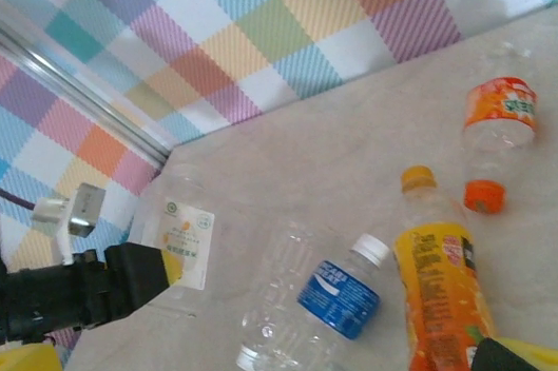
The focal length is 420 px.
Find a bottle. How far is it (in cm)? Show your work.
Position in the image: (448, 320)
Edges: (406, 291), (477, 282)
Apparent size = √((477 - 406)² + (291 - 282)²) = 72 px
True size ≈ 4.9 cm
Depth = focal length × true size / apparent size = 420 × 4.9 / 72 = 28.6 cm
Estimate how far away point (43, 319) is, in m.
0.329
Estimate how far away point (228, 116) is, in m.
0.797
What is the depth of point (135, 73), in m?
0.776
